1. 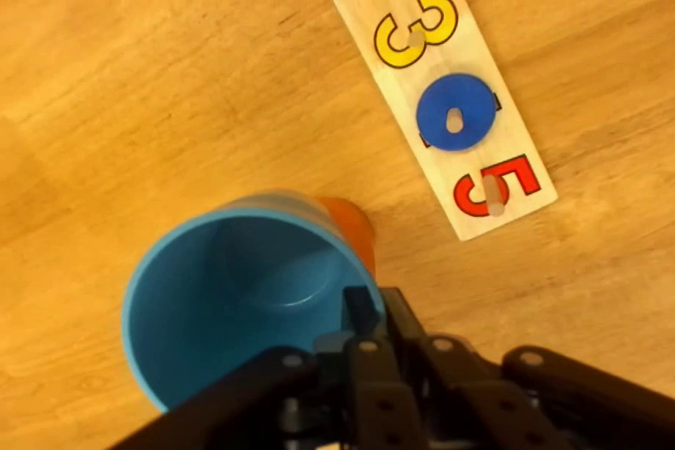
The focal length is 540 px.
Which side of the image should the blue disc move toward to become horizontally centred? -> left
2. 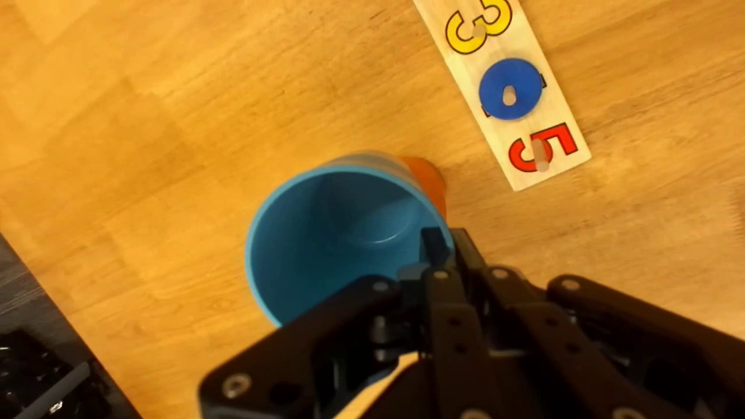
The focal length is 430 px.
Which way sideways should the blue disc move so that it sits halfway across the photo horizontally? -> left
